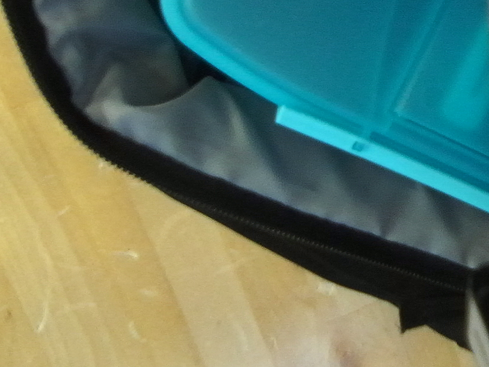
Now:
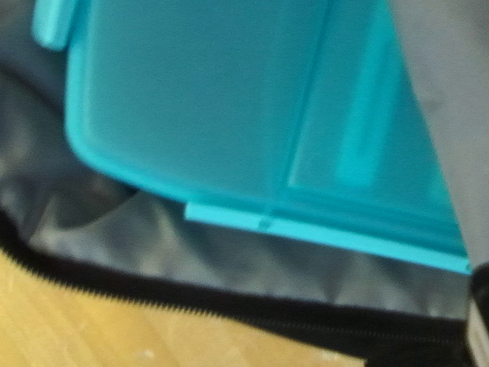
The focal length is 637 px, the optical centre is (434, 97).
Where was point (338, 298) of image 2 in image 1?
[390, 234]
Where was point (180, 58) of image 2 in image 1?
out of view
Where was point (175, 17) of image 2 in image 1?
out of view
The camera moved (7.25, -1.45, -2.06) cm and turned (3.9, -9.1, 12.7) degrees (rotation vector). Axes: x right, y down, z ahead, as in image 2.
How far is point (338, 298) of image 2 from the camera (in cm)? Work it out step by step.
Same point in image 1: (390, 234)
Lens distortion: small
Without the rotation = (390, 234) rotated by (-3.9, 9.1, -12.7) degrees = (528, 276)
Parallax in x = 528 - 338 = 190 px
Pixels from centre = 528 - 434 = 94 px
Depth = (focal length × move right - pixels from centre × move ahead) / parallax = (637 × 7.25 - 94 × (-2.06)) / 190 = (4618.25 - (-193.64)) / 190 = 4811.89 / 190 = 25.3 cm
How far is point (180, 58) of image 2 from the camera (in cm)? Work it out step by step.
Same point in image 1: out of view, so can't triangulate
Estimated depth ≈ 23.1 cm
